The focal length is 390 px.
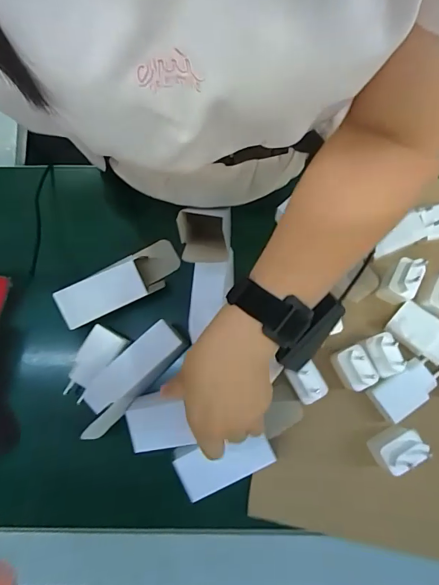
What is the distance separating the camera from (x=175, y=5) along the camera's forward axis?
0.159 m

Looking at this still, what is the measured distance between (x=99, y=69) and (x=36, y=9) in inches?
1.33

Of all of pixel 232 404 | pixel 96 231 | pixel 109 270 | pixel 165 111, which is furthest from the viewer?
pixel 96 231

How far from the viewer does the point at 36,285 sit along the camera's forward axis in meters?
0.468

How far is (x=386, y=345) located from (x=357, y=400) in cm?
9.9

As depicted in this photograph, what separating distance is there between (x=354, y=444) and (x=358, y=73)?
0.372 m

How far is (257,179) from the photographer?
365 millimetres

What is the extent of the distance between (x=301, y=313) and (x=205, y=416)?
108mm

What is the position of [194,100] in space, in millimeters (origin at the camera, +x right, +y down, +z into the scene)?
(-13, -103, 205)

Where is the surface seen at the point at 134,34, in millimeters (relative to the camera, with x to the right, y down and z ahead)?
(-38, -117, 172)

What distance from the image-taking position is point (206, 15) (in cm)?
16.1

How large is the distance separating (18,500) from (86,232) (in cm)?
29.3

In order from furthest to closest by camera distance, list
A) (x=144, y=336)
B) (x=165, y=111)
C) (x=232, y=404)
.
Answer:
(x=144, y=336), (x=232, y=404), (x=165, y=111)

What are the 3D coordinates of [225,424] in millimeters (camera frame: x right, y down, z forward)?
(5, 99, 304)

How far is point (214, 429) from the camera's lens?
305 millimetres

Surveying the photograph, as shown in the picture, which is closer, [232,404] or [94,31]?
[94,31]

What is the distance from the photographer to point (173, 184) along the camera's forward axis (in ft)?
1.196

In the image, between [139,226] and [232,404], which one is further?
[139,226]

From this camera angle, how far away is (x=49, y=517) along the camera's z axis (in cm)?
40.0

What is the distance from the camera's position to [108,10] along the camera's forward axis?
162 millimetres

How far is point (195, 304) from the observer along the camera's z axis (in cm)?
40.7

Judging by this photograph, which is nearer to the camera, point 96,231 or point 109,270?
point 109,270

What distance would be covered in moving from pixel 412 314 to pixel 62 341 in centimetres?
38.7
